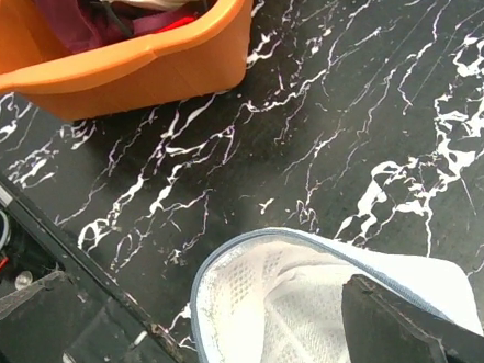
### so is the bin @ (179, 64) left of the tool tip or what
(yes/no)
Yes

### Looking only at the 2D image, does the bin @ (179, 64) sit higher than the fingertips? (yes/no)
Yes

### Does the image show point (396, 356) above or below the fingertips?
Below

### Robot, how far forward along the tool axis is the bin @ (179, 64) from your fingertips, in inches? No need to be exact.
~11 in

